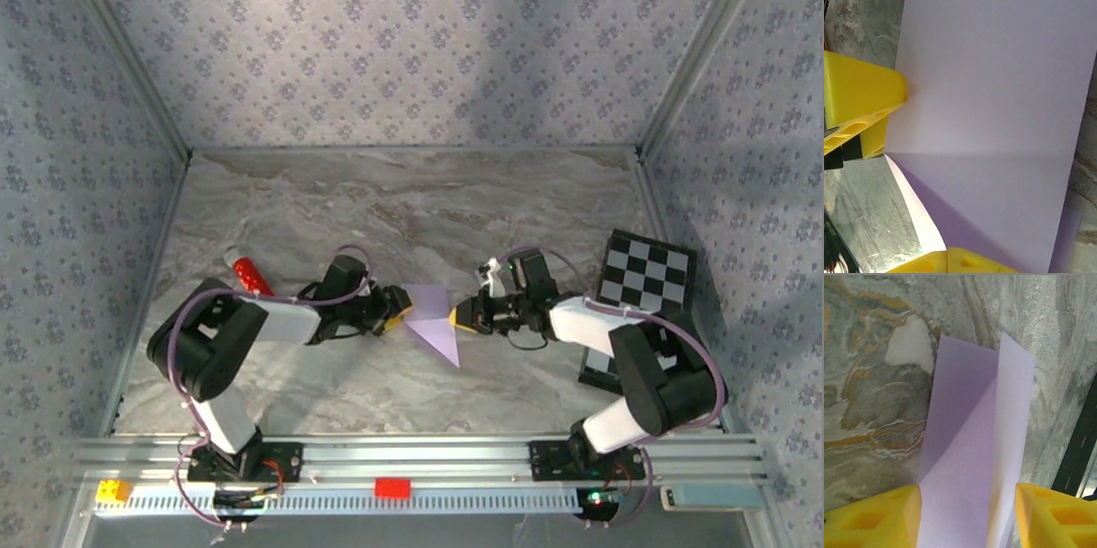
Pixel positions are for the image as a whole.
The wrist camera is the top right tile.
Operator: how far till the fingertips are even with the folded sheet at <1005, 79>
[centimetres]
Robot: around 6.4 centimetres
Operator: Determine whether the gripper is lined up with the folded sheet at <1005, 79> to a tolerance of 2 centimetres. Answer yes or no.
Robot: no
